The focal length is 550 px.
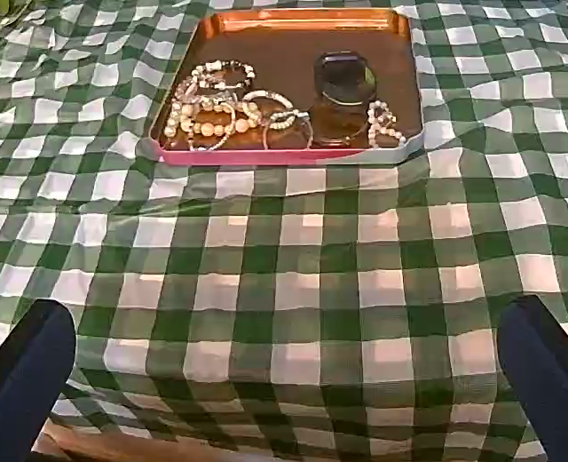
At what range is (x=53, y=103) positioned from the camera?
56.2 centimetres

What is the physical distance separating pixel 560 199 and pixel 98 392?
403 mm

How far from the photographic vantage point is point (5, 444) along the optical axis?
8.5cm

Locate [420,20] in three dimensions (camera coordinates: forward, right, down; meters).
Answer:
(0.602, 0.164, -0.246)

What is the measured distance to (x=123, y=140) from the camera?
20.08 inches

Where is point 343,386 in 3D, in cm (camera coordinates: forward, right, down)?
(34.1, 3.7, 10.0)

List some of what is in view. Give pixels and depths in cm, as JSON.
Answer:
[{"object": "small dark open box", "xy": [343, 85], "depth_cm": 49.3}, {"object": "green checked cloth", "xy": [286, 237], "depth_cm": 42.1}]

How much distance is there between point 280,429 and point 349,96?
0.29m

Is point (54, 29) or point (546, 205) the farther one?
point (54, 29)

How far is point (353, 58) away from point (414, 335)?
279mm

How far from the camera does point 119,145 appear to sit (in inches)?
19.98

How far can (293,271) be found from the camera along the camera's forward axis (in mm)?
401

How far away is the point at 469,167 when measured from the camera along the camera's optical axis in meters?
0.44

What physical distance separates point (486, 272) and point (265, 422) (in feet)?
0.65

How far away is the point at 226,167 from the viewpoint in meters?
0.48

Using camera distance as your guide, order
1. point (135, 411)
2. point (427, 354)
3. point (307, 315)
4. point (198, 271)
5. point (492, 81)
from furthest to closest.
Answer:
1. point (492, 81)
2. point (135, 411)
3. point (198, 271)
4. point (307, 315)
5. point (427, 354)

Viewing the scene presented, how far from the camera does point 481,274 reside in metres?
0.38

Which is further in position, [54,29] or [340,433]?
[54,29]
